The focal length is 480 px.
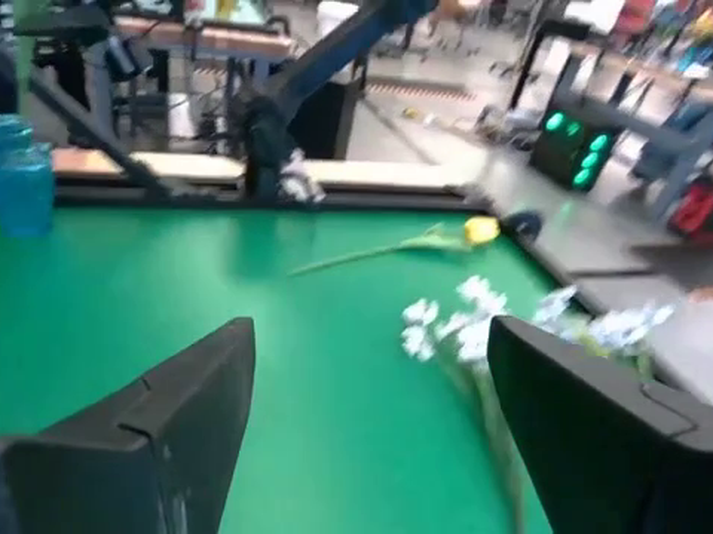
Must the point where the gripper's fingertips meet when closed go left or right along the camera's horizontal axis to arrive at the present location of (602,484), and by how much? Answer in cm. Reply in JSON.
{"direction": "right", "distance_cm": 3.4}

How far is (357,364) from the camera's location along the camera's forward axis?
46.6cm

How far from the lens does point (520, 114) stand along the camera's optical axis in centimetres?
399.7

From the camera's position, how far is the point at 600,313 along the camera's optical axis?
58.7 centimetres

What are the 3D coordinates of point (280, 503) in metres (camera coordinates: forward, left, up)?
(0.337, 0.055, -0.168)

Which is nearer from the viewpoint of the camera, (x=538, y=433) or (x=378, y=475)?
(x=538, y=433)

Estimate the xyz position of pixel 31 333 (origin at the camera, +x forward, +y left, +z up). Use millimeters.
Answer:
(414, 296, -60)

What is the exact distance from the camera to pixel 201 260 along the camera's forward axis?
21.83 inches

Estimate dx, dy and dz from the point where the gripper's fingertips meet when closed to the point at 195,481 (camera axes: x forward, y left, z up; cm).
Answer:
(-4.0, 2.6, -1.4)

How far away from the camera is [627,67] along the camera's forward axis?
3085mm

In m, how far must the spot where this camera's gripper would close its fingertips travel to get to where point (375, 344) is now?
0.390

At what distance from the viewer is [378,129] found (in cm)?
364.0

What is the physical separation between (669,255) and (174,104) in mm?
2991

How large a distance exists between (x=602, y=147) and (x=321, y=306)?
3246 millimetres

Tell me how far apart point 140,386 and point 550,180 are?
369.6 cm

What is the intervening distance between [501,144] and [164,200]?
12.039ft

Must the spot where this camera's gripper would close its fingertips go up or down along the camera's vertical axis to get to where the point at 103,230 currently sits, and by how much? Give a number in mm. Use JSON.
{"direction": "up", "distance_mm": 62}

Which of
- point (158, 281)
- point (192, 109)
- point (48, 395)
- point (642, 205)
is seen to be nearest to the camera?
point (48, 395)

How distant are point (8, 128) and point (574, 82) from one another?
3.847 metres

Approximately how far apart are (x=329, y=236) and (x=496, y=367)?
1.826ft

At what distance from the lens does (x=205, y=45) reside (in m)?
1.687

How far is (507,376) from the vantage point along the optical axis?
0.100m

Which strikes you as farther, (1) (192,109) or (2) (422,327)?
(1) (192,109)

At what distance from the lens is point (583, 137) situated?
3.215 metres

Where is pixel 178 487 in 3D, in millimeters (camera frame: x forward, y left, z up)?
(64, 24, -30)

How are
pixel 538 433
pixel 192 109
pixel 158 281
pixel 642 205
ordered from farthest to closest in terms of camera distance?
pixel 642 205 → pixel 192 109 → pixel 158 281 → pixel 538 433
